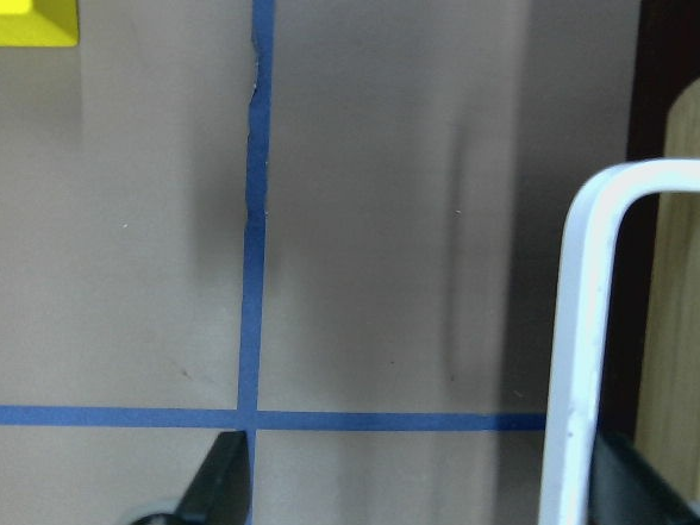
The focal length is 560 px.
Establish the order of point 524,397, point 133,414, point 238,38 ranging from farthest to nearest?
point 524,397, point 133,414, point 238,38

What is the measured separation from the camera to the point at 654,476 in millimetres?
115

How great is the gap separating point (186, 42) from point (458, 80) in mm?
131

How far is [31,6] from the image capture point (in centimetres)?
20.6

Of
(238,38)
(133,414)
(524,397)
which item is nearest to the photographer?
(238,38)

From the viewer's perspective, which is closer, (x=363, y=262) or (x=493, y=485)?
(x=363, y=262)

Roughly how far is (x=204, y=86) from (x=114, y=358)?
13.9cm

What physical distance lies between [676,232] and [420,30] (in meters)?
0.165

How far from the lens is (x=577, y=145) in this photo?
288mm

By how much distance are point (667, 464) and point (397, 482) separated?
17.7cm

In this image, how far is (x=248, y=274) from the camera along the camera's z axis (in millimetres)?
278

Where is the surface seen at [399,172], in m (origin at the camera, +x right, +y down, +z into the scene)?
(0.025, -0.045, 0.279)

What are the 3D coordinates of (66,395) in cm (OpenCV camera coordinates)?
(-14.0, 6.6, 27.8)

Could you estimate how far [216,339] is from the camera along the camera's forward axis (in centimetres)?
28.2

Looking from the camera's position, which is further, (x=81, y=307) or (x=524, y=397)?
(x=524, y=397)

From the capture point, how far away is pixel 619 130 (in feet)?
0.948

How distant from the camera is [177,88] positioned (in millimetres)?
261

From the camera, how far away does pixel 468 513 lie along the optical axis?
1.031ft

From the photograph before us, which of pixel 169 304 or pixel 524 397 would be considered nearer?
pixel 169 304

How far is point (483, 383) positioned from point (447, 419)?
28mm

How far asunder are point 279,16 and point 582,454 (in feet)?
0.736

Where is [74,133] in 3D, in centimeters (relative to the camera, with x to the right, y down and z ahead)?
(-12.6, -5.9, 25.9)

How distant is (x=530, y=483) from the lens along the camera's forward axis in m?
0.316
